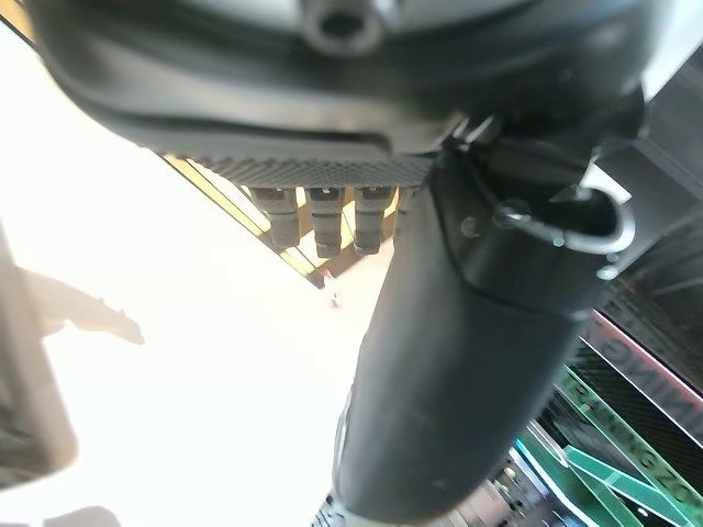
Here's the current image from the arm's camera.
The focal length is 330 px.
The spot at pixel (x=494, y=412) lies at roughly 2.6 in from the camera.
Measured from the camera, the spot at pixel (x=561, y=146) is 2.0 in away.
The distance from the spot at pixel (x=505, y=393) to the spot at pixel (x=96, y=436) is 6.0 in.
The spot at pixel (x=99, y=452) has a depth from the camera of 5.0 in.
